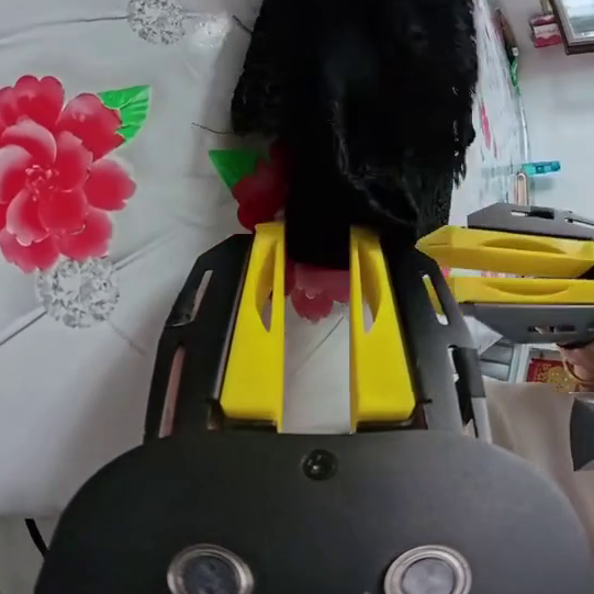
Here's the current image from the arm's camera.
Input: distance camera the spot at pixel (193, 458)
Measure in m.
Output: 0.056 meters
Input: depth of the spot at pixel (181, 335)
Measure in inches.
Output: 3.2 inches
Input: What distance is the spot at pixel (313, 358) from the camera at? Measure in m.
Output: 0.213 meters
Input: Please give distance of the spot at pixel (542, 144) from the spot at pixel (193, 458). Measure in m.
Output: 2.206 meters
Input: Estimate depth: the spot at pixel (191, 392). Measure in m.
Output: 0.071 meters
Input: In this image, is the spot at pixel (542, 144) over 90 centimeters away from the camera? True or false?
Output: True
